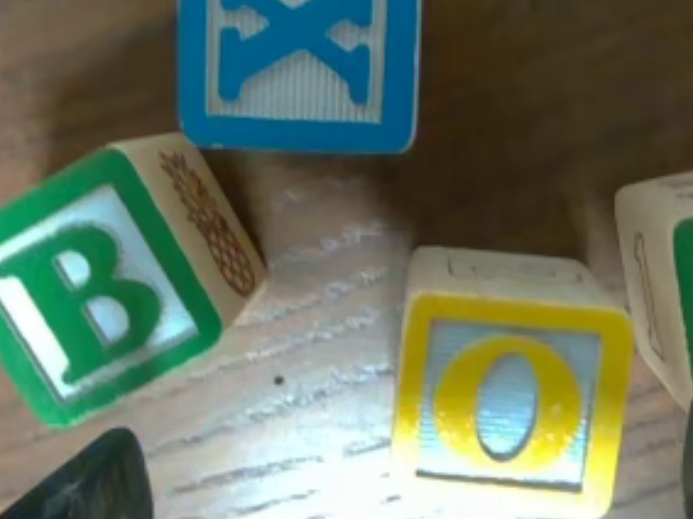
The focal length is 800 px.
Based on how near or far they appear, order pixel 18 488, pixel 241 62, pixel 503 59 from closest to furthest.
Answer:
1. pixel 241 62
2. pixel 503 59
3. pixel 18 488

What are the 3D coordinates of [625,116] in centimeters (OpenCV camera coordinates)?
(4.5, -2.3, 12.5)

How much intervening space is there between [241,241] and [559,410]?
0.056 meters

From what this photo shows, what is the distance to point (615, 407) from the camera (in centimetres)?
10.4

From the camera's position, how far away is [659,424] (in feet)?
0.447

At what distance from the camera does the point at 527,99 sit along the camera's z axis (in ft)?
0.414

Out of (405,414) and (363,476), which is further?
(363,476)

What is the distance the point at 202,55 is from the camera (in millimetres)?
99

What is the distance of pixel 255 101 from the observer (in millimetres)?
101

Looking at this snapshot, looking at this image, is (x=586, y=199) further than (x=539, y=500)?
Yes

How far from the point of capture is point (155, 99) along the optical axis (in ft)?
0.434

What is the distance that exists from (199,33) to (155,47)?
35mm

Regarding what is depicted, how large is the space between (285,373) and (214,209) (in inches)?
1.29

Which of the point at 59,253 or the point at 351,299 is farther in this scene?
the point at 351,299

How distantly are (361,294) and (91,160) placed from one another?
0.167 ft

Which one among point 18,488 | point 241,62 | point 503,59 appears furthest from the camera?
point 18,488

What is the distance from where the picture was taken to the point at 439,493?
10.9 cm

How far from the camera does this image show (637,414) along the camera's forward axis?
136 mm

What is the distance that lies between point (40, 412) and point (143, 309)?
2.1 cm

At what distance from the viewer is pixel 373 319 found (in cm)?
13.6

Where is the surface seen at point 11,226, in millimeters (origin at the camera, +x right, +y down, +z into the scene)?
(-44, -5, 107)

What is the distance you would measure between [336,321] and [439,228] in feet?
0.078

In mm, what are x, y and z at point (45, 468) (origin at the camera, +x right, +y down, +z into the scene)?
(-53, 37, 148)
